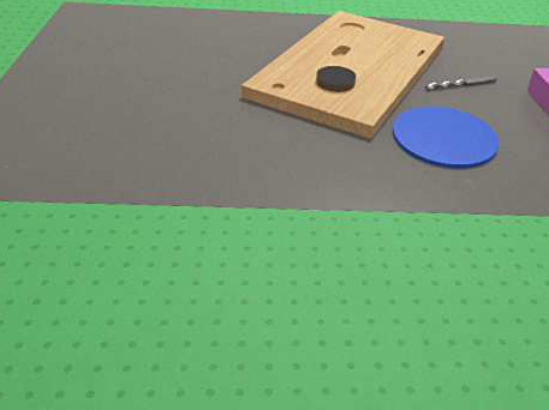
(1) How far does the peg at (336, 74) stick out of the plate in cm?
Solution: 0.8
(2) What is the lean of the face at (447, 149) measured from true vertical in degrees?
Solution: 90
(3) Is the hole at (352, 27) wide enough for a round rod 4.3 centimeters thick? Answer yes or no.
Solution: No.
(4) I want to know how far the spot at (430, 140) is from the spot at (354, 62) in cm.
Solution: 13.3
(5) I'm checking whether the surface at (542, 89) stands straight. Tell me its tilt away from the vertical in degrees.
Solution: 1
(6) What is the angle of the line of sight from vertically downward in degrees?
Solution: 49
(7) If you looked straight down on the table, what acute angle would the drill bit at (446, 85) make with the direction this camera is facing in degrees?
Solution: 72
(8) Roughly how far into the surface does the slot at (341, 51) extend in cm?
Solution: 0.9
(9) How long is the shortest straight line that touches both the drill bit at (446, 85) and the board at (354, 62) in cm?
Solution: 1.2
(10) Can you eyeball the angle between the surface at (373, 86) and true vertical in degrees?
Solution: 90
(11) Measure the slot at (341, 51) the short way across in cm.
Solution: 1.4
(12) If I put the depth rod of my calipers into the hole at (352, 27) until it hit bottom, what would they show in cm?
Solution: 0.4
